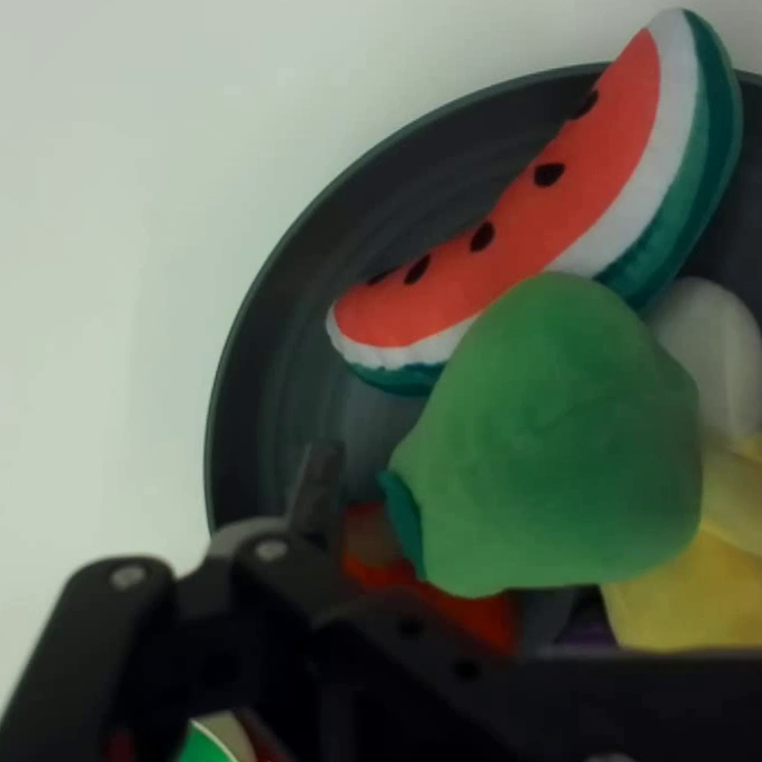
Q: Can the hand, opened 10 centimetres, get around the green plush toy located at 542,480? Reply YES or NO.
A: YES
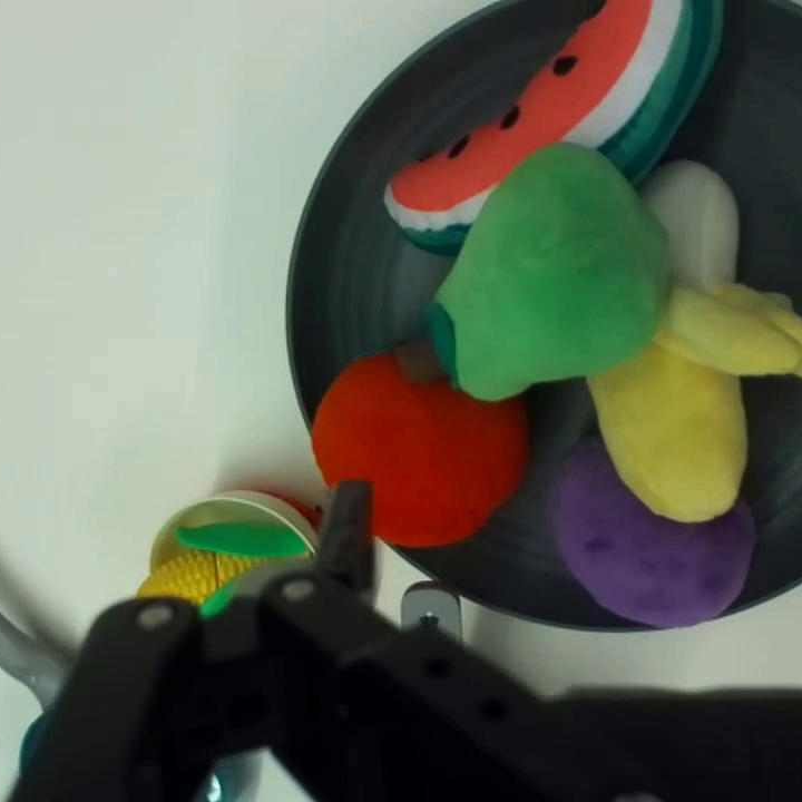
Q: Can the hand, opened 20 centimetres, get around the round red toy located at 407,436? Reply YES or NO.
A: YES
